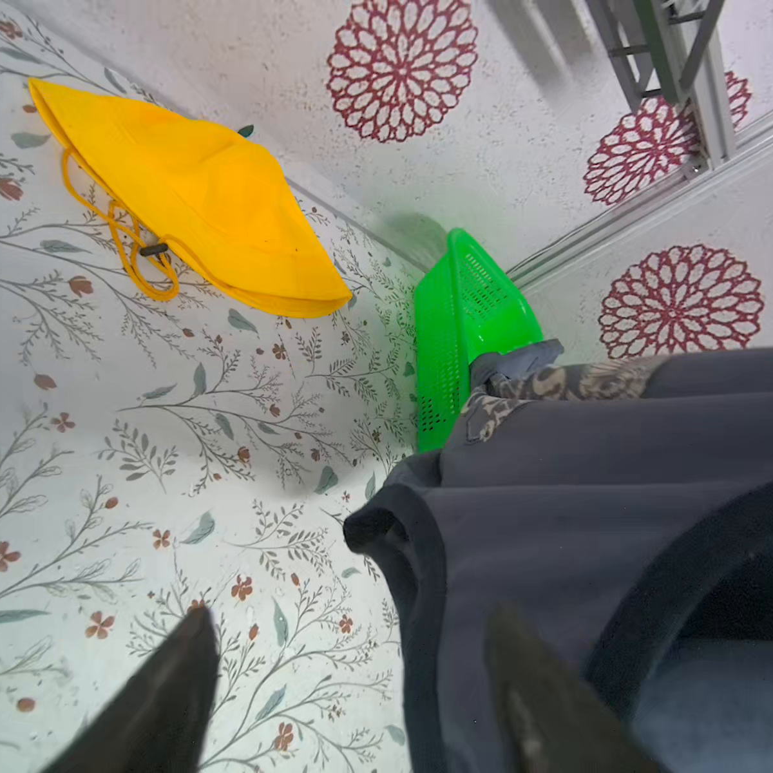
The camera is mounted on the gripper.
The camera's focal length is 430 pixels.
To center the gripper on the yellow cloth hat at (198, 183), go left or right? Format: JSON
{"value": "left"}
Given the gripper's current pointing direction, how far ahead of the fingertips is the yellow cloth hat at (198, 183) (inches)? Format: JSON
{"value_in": 14.3}
